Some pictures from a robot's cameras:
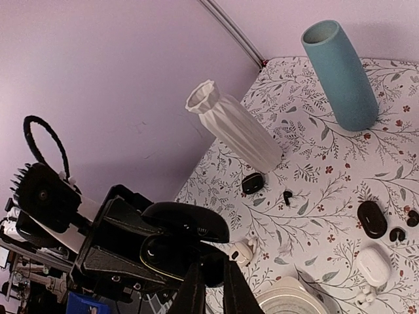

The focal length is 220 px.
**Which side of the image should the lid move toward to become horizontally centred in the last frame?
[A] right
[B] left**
[B]

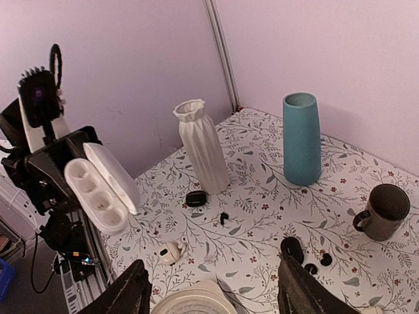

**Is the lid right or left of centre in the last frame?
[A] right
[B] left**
[B]

